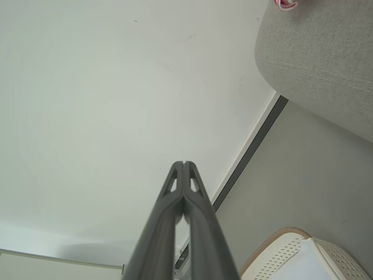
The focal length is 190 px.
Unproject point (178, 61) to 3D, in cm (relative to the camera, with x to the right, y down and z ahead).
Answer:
(-2.5, -25.0, 63.1)

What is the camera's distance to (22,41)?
0.557m

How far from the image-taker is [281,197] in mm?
621

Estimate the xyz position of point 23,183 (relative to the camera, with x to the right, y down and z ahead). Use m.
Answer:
(-0.686, 0.179, 0.769)

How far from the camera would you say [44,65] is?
0.592 m

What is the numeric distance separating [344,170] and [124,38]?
0.705 metres

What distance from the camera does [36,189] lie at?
0.788 m

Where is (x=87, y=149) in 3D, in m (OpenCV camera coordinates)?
(-0.387, 0.038, 0.736)

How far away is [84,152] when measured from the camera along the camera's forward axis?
74.1 cm

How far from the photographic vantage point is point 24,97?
626mm

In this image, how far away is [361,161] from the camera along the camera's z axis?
0.438m

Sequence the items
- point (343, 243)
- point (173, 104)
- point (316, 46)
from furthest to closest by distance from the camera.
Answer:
point (173, 104)
point (343, 243)
point (316, 46)

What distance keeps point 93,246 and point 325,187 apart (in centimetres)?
111.8

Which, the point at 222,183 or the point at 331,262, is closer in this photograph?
the point at 331,262

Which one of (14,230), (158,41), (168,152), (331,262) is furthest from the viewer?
(14,230)

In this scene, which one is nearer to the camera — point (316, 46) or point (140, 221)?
point (316, 46)

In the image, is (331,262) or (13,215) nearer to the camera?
(331,262)

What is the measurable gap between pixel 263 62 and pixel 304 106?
0.367 feet

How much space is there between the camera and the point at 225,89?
0.690 metres

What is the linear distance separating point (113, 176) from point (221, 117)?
1.672ft

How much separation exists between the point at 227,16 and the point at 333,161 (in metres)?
0.513

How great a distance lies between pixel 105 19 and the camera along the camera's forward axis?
55.6 centimetres

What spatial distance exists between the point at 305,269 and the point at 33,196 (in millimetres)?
1033
